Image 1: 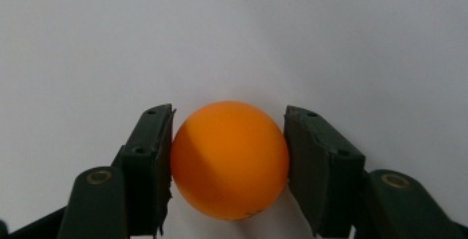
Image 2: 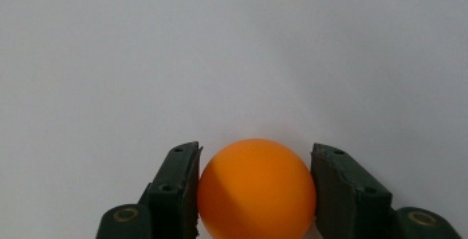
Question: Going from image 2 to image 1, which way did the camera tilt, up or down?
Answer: down

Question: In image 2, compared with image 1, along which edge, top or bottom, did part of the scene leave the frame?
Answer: bottom

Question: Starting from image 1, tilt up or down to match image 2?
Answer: up

